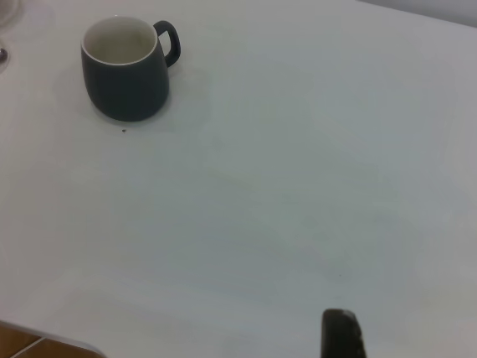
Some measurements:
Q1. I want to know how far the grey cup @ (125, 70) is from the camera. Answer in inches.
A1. Roughly 21.1 in.

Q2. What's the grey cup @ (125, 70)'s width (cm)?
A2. Probably around 9.3 cm.

